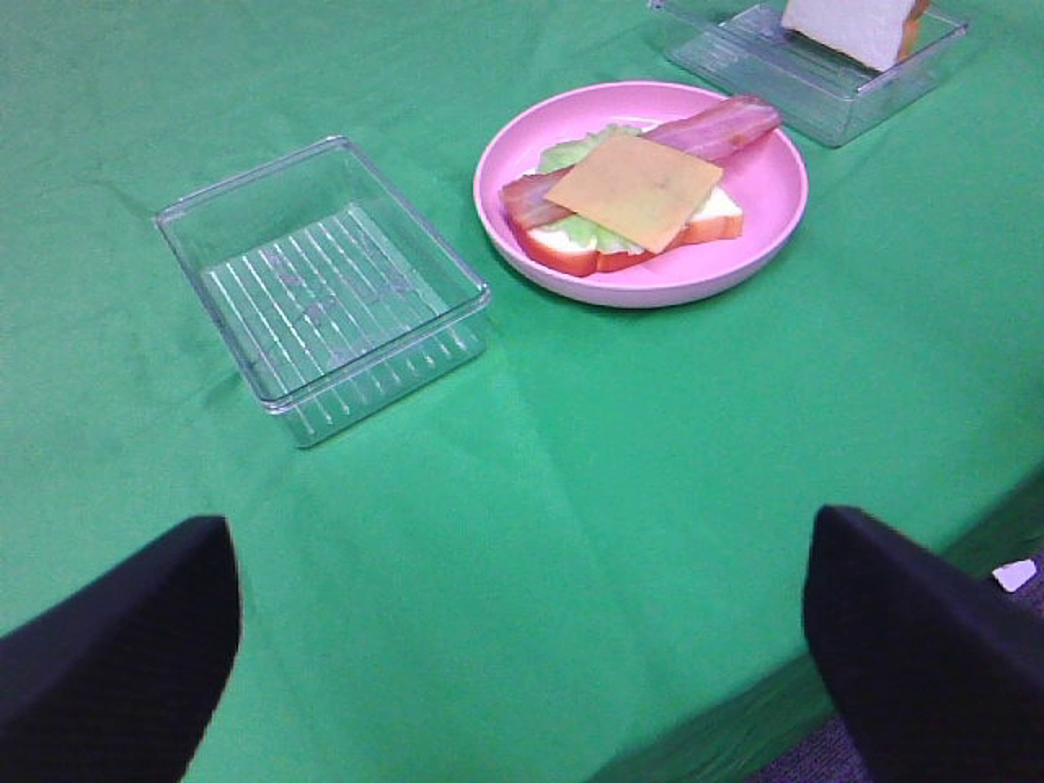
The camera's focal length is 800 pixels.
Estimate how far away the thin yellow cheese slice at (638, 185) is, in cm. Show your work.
Real size: about 7.9 cm
Endpoints: (584, 158), (692, 212)
Apparent size = sqrt((692 - 584)^2 + (212 - 158)^2) = 121 px
Distance from the camera = focal length * real size / apparent size = 800 * 7.9 / 121 = 52.2 cm
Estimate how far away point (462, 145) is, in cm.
60.7
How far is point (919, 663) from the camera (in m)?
0.093
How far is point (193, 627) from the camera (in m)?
0.105
